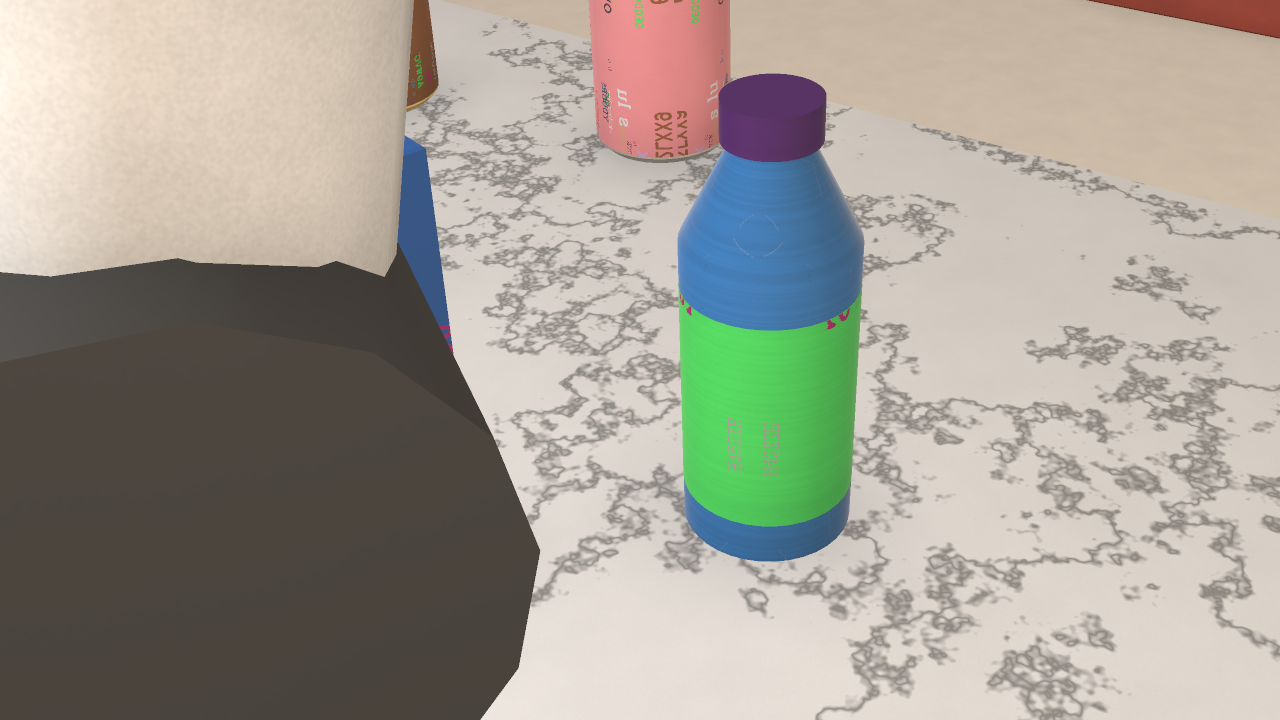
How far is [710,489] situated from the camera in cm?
46.2

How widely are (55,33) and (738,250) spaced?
266 millimetres

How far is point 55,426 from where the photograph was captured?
168 mm

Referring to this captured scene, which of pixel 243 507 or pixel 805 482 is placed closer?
pixel 243 507

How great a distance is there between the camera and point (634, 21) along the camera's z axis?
0.659 meters

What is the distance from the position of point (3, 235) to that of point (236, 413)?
35mm

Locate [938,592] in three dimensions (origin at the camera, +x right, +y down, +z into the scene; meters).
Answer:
(0.093, 0.072, 0.455)

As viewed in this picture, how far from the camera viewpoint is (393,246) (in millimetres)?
220

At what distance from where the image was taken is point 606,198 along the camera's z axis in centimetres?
67.4

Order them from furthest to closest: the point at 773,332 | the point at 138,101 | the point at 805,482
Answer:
the point at 805,482
the point at 773,332
the point at 138,101

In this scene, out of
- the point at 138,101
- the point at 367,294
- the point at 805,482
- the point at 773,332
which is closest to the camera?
the point at 138,101

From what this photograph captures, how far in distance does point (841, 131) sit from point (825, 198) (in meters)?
0.320

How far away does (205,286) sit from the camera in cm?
17.5

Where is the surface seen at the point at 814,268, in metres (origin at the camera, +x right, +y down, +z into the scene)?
(0.049, -0.026, 0.411)

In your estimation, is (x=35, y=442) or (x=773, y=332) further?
(x=773, y=332)

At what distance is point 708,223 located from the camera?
0.417 metres

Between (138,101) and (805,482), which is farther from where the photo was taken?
(805,482)

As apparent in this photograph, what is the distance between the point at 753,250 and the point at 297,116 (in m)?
0.242

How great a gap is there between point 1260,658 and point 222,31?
368mm

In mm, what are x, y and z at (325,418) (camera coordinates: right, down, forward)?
(-39, 7, 180)

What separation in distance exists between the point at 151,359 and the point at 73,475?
18 mm

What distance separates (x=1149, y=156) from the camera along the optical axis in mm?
2387

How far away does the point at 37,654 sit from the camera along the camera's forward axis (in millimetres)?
183
